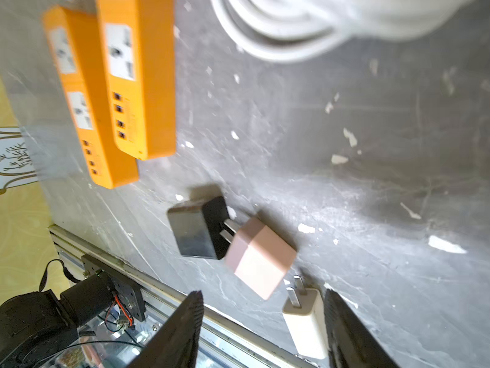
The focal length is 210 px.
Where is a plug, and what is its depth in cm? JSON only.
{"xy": [260, 257], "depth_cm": 14.6}
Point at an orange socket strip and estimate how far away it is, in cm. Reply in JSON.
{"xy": [135, 21], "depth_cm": 13.4}
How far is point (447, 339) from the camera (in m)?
0.126
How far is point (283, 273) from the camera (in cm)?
14.5
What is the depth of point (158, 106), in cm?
16.6
